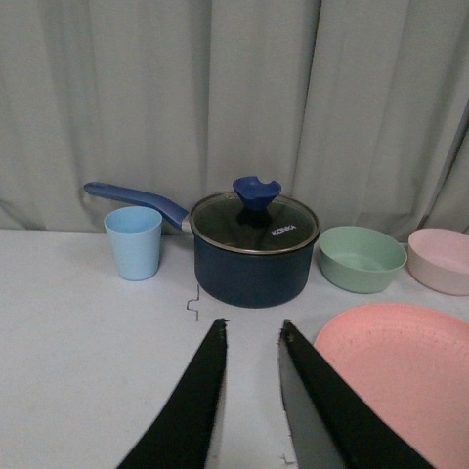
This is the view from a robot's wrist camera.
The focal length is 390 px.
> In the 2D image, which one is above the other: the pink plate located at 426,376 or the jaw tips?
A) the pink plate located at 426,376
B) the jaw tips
B
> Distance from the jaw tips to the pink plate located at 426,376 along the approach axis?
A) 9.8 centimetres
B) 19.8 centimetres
B
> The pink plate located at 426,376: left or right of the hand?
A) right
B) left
A
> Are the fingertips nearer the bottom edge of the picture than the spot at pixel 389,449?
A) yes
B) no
B
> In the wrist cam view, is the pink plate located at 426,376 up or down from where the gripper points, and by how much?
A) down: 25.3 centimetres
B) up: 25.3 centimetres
A
